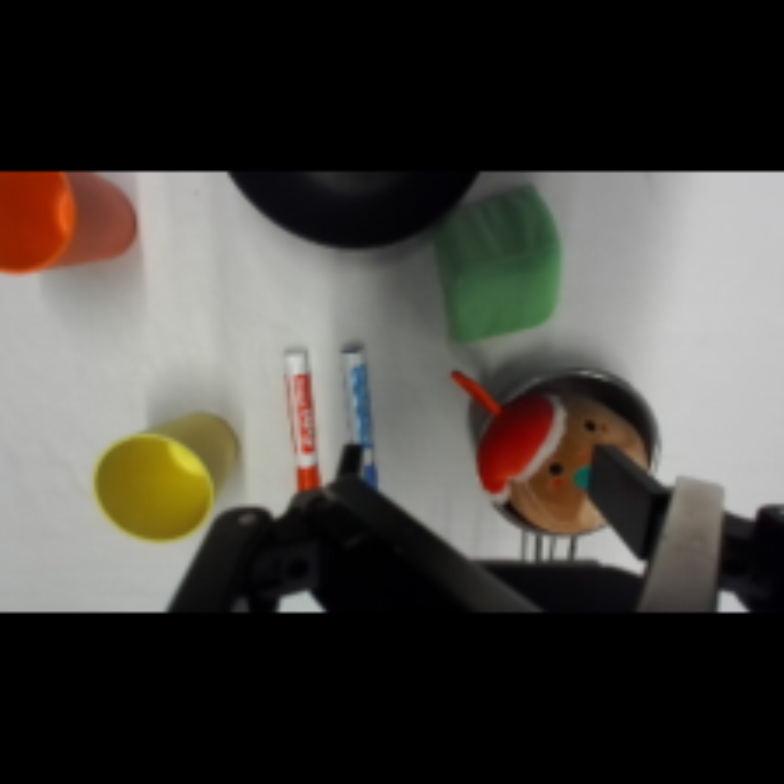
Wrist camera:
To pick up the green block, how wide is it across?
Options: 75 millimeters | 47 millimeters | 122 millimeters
75 millimeters
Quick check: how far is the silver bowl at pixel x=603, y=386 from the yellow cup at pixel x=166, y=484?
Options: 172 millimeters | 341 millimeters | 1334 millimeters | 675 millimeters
341 millimeters
